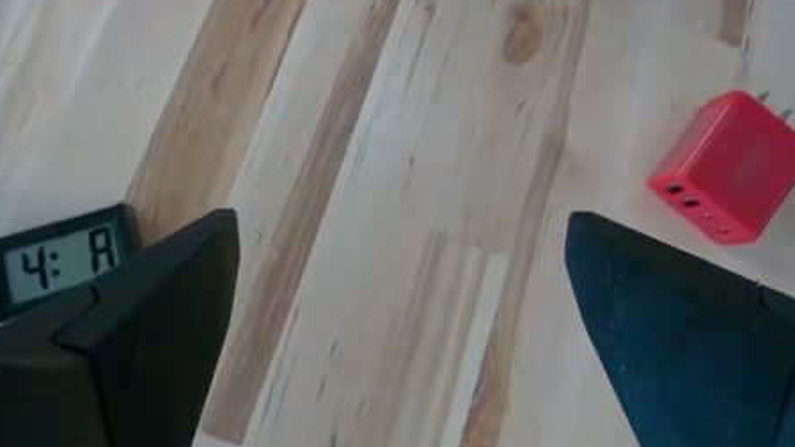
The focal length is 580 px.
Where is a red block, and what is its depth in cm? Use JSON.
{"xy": [724, 178], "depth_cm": 25.4}
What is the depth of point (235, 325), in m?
0.252
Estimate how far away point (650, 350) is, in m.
0.080
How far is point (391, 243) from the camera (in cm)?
26.5
